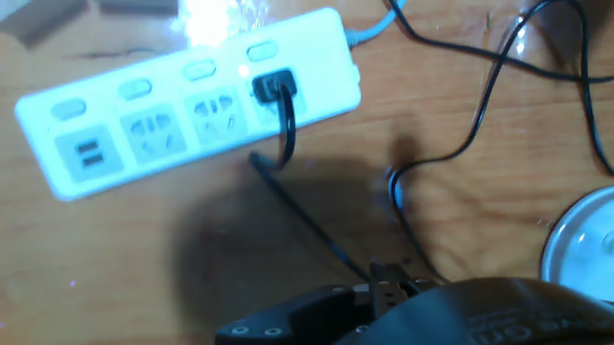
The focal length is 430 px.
Question: Please tell me whether the white socket at pixel (x=192, y=101) or the spot at pixel (x=199, y=207) is farther from the camera.
Answer: The spot at pixel (x=199, y=207).

Question: How far into the scene is the spot at pixel (x=78, y=257), counting from the camera?
Answer: 320 mm.

Question: Range to the spot at pixel (x=427, y=83)?
Answer: 340 mm.

Question: What's the depth to the spot at pixel (x=583, y=240)?
Answer: 364 mm.

Question: is the spot at pixel (x=516, y=125) behind the spot at pixel (x=41, y=174) depth-wise
Answer: Yes.

